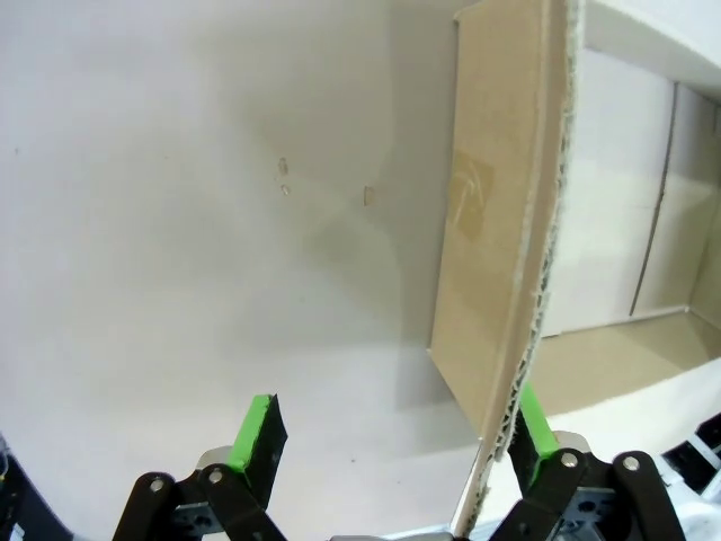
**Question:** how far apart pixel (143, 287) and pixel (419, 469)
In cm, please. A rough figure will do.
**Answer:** 31cm

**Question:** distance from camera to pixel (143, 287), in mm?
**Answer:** 248mm

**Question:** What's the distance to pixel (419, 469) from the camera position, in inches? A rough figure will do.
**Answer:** 15in

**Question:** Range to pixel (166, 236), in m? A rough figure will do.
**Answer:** 0.24m

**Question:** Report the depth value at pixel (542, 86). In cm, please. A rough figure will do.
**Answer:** 13cm

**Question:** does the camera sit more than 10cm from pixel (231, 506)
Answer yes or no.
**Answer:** no

